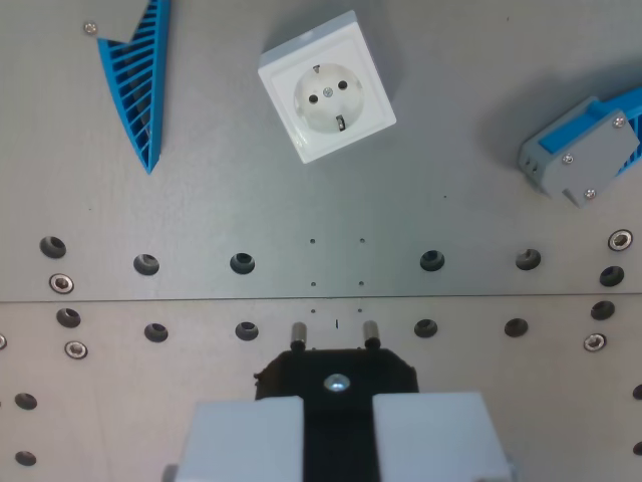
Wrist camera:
How far away does the spot at pixel x=568, y=82 sit from the point where this was shot, in centimetres? Digits only.
39.2
Work out how far the grey metal plate at x=301, y=211 is from the camera's viewpoint. [centimetres] Digits only.
42.7
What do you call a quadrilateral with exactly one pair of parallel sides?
It is called a trapezoid, or a trapezium in British English.
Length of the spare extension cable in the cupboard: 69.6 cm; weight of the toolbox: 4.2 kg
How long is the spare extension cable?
69.6 cm
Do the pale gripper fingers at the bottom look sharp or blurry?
Somewhat blurry
closer one? the spot at pixel x=583, y=182 / the spot at pixel x=594, y=300
spot at pixel x=583, y=182
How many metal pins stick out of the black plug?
Two
What's the depth of the white socket at x=326, y=87 in this frame, in centimetres? Digits only.
35.5
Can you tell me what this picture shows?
A gripper with pale fingers holds a black plug over a metal surface with drilled holes, where a white power socket and blue and grey parts are lying.
